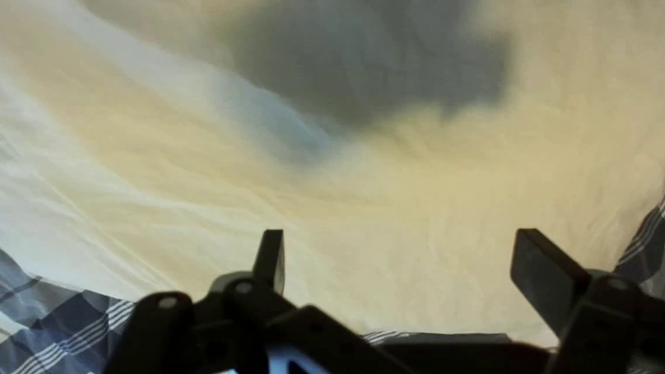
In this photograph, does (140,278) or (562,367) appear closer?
(562,367)

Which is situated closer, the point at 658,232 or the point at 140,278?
the point at 140,278

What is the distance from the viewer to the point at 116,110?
29.0 cm

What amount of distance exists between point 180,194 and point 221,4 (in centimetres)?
14.1

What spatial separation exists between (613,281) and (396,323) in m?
0.289

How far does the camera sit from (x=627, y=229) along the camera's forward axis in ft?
1.117

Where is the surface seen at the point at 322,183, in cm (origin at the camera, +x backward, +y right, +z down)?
(-30.4, -0.7, -0.2)

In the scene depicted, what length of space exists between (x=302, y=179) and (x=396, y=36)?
4.46 inches

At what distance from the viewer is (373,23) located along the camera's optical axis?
257mm

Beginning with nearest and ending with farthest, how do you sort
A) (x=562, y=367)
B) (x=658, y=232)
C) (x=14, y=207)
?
(x=562, y=367) < (x=14, y=207) < (x=658, y=232)

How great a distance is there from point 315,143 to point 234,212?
91mm

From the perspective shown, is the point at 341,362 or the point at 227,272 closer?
the point at 341,362

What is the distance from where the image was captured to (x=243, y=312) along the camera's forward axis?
10.5 centimetres

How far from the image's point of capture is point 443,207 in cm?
31.3

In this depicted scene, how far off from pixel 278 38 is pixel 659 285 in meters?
0.754

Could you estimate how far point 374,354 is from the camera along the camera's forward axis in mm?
83

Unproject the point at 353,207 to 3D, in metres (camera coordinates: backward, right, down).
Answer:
(-0.314, 0.015, 0.015)

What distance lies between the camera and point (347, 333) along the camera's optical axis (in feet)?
0.296

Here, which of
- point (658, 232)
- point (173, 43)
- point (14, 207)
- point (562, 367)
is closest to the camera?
point (562, 367)

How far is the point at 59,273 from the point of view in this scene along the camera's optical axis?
0.409 m

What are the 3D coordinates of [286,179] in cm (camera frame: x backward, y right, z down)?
(-30.4, -3.3, -0.6)

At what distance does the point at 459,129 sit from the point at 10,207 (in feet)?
1.246

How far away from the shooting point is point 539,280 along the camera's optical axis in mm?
143
